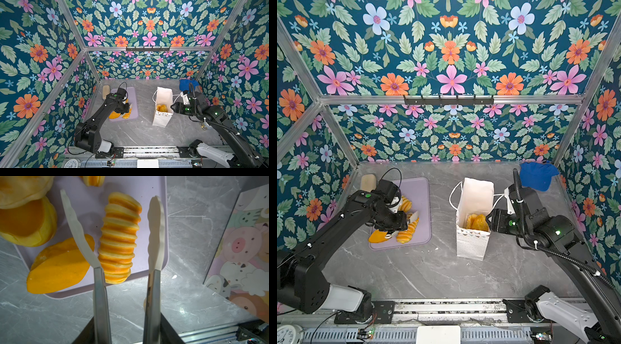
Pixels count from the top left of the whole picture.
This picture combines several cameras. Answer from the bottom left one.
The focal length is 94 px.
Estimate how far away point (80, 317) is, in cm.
22.7
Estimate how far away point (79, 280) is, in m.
0.163
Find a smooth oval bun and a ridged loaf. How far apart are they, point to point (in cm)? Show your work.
Smooth oval bun: at (58, 269), depth ≈ 13.5 cm
Ridged loaf: at (119, 238), depth ≈ 14.9 cm
Gap across the image ≈ 9.7 cm
Depth gap = 14.9 − 13.5 = 1.4 cm
Total distance = √(gap across the image² + depth gap²) = √(9.7² + 1.4²) = 9.8 cm
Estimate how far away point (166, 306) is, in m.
0.259
